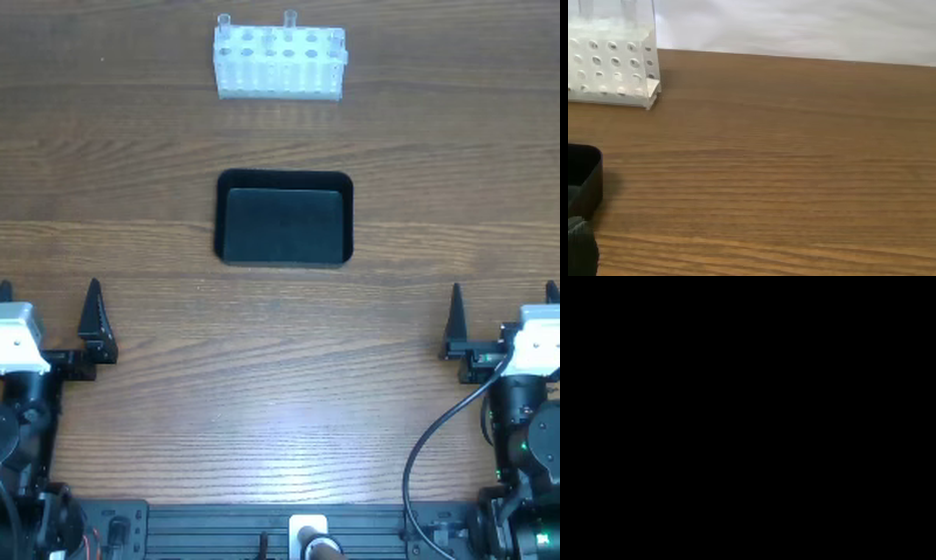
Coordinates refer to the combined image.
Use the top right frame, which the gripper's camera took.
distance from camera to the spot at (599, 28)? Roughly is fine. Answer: About 44 centimetres.
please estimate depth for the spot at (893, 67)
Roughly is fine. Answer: About 60 centimetres.
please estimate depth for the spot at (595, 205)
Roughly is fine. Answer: About 33 centimetres.
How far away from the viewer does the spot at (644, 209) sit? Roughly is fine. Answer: About 34 centimetres.
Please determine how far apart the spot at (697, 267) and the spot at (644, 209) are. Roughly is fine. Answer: About 8 centimetres.
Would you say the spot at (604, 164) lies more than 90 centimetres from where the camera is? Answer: No.
